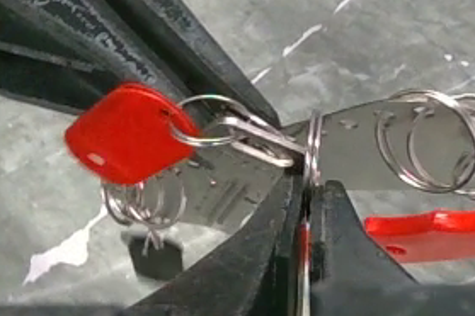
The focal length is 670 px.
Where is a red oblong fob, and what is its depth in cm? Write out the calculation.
Position in the image: (123, 140)
Edge pixels: (103, 99), (158, 171)
Apparent size = √((158 − 103)² + (171 − 99)²) = 91 px
Real size ≈ 2.2 cm
Distance from the camera = focal length × real size ÷ apparent size = 670 × 2.2 ÷ 91 = 16.2 cm
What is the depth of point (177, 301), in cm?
7.9
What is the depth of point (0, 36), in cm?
15.5
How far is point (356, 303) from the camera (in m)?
0.035
